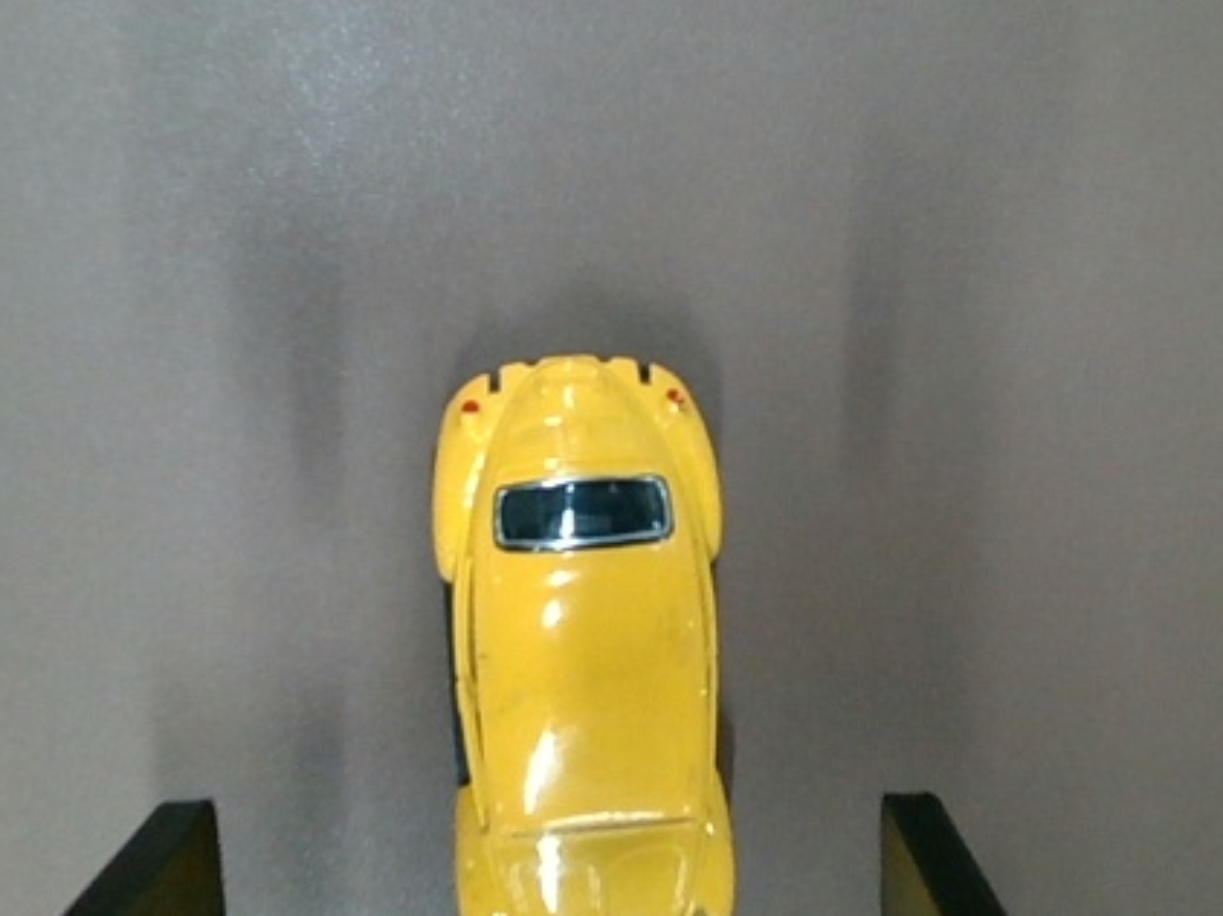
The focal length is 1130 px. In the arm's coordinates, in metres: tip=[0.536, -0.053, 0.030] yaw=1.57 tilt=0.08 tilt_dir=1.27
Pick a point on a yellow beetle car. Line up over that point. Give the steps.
Yellow beetle car: pixel (581, 676)
Where the gripper would land: (554, 770)
Error right in the image ≈ 0.005 m
Error up in the image ≈ 0.015 m
Image right, in the arm's axes = (cos(yaw), sin(yaw)) = (cos(1.57), sin(1.57)) = (0.001, 1.000)
Image up, in the arm's axes = (-sin(yaw), cos(yaw)) = (-1.000, 0.001)
Move = error right × image right + error up × image up = 0.005 × (0.001, 1.000) + 0.015 × (-1.000, 0.001) = (-0.015, 0.005) m
Target = tip + move = (0.536, -0.053) + (-0.015, 0.005) = (0.521, -0.048) m
Length of the move = √((-0.015)² + 0.005²) = 0.016 m
Lined up already (within 0.02 m)? 0.016 < 0.02, so yes
